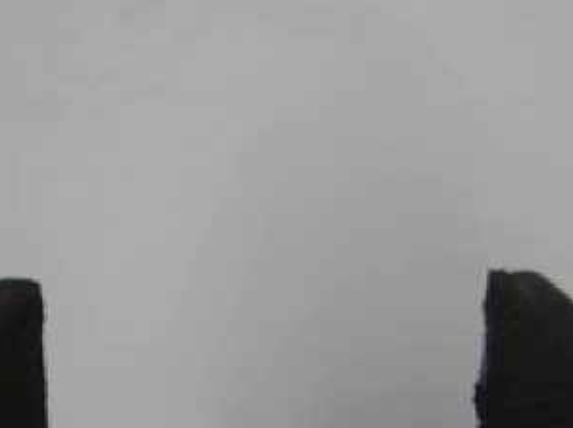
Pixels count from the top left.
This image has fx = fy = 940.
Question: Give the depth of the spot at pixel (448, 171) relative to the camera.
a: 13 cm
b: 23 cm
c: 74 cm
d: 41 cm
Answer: d

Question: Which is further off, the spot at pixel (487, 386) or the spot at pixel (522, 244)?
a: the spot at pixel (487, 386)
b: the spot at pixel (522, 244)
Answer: b

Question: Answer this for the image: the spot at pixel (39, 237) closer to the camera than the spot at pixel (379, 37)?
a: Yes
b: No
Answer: a

